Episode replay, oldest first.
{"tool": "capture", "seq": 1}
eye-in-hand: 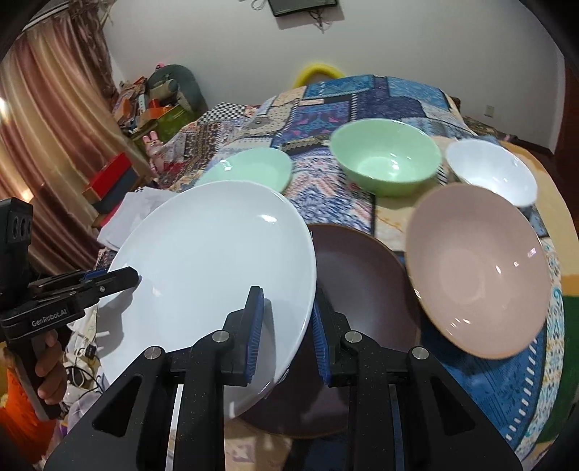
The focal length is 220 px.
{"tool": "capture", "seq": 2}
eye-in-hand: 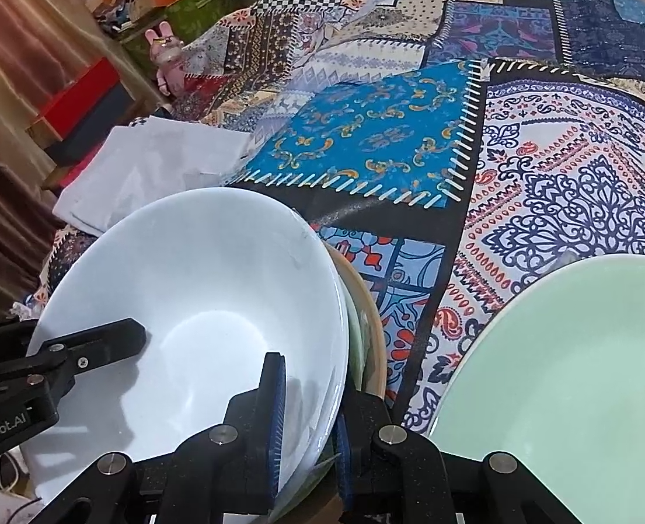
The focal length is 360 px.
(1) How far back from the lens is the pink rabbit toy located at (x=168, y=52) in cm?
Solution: About 76.4 centimetres.
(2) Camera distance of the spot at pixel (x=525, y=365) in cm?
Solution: About 12.3 centimetres from the camera.
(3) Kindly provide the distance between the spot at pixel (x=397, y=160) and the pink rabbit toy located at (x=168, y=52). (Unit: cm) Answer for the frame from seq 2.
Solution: The distance is about 83.5 centimetres.
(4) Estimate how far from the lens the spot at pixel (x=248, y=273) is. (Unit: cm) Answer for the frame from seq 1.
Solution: It's roughly 14.2 centimetres from the lens.
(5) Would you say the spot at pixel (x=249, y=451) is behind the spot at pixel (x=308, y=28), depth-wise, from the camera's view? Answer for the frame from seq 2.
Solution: Nope
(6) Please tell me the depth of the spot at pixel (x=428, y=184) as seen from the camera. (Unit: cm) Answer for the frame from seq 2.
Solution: 22.3 centimetres, roughly.
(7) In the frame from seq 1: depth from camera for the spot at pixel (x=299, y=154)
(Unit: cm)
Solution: Roughly 34.4 centimetres from the viewpoint.
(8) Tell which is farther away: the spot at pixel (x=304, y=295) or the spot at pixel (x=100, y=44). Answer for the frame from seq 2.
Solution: That's the spot at pixel (x=100, y=44).
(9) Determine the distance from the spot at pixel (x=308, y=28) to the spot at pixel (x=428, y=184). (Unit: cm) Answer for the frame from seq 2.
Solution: 72.0 centimetres
